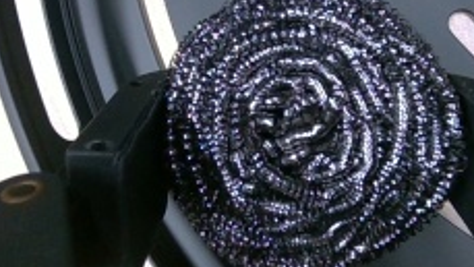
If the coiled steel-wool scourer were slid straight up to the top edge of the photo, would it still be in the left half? No.
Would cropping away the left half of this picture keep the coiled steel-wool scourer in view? Yes.
